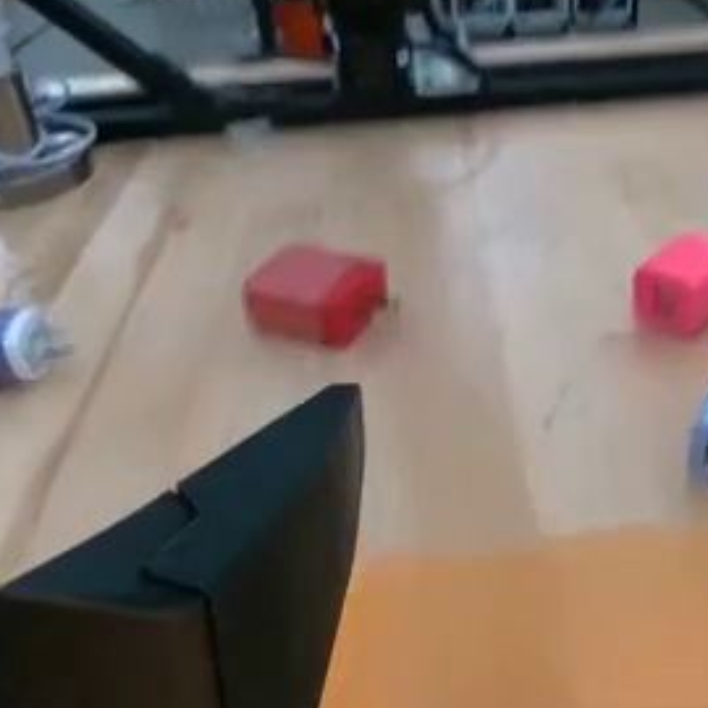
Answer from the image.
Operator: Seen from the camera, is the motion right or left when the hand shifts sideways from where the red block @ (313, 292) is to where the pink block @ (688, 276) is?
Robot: Right
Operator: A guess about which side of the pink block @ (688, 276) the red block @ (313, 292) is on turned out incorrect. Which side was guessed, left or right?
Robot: Right
